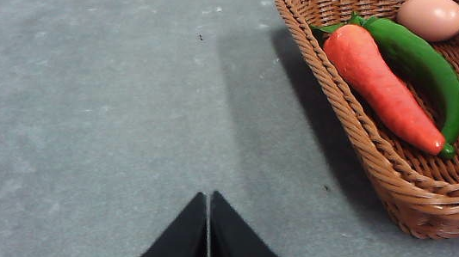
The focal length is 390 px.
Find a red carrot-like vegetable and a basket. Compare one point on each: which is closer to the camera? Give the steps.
Red carrot-like vegetable: at (350, 48), depth ≈ 32.2 cm
Basket: at (427, 192), depth ≈ 18.0 cm
Compare the depths: 18.0 < 32.2
Closer: basket
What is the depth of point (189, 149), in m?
0.314
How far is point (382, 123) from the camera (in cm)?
29.0
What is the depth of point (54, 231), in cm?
26.1
